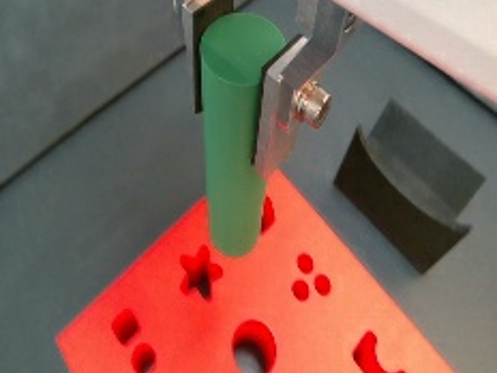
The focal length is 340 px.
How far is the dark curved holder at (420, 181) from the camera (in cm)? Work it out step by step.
Actual span ≈ 10.9 cm
Opposite edges: (372, 221), (446, 147)
Span in the image = √((446 - 372)² + (221 - 147)²) = 105 px
Depth = focal length × actual span / span in the image = 340 × 10.9 / 105 = 35.3 cm
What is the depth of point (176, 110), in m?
0.428
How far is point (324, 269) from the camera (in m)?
0.294
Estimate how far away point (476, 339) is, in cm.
32.1
